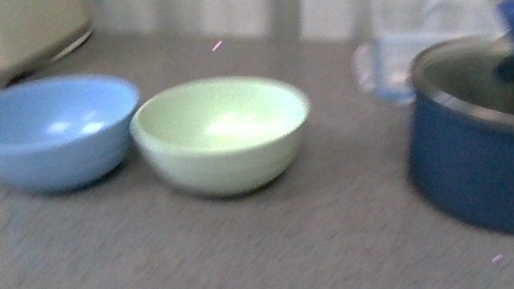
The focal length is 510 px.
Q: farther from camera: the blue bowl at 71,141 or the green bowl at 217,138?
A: the green bowl
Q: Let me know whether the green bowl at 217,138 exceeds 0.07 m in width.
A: yes
